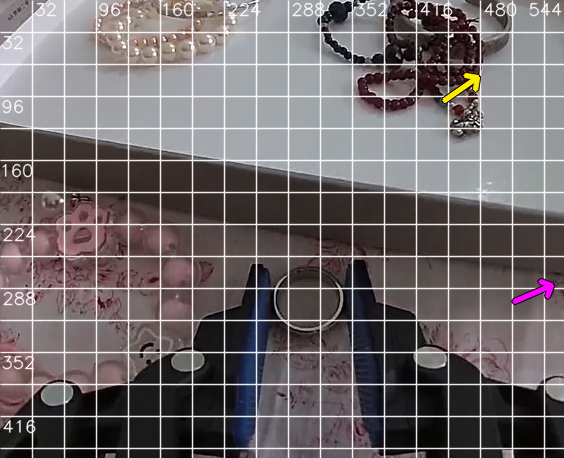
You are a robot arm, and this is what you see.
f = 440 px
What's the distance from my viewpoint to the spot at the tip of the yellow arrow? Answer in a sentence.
Its depth is about 16.8 centimeters.

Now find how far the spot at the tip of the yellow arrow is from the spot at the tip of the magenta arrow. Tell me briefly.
Best guess: 9.7 centimeters.

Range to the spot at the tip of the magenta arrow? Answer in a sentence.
I'd estimate 12.2 centimeters.

